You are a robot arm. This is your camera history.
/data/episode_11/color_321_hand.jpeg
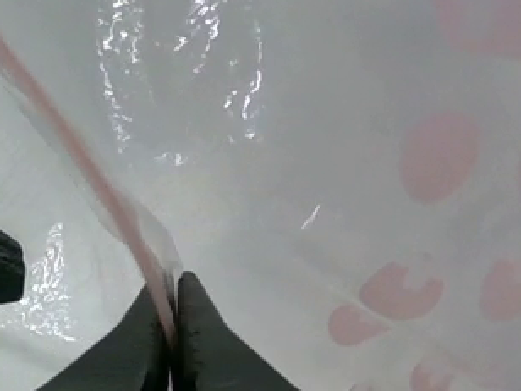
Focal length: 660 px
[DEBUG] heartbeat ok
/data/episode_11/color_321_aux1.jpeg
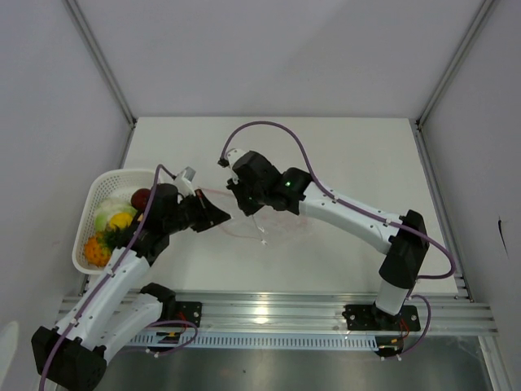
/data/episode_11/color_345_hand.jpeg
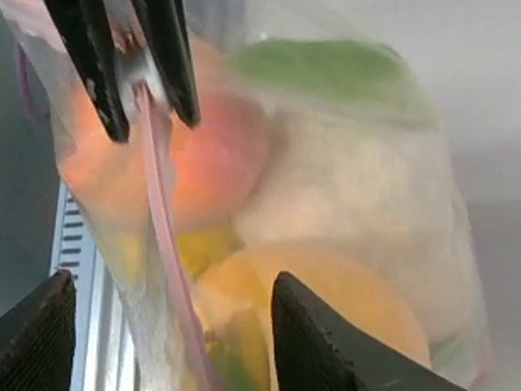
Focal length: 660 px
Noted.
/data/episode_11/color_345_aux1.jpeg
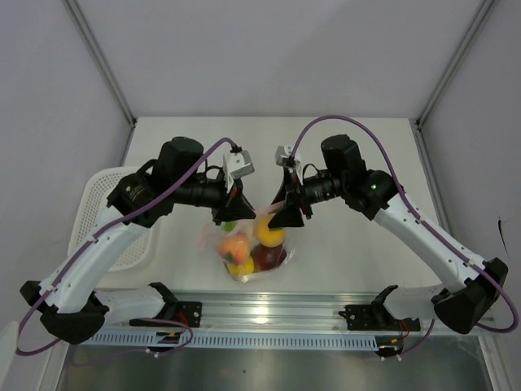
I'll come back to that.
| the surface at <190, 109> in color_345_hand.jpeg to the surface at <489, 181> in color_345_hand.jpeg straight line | 0.345m. |
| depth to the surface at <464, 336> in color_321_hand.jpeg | 0.346m. |
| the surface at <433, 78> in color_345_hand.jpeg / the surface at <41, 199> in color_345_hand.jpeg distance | 0.322m. |
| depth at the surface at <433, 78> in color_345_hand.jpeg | 0.490m. |
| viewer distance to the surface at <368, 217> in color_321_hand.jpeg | 0.342m. |
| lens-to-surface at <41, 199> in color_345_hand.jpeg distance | 0.546m. |
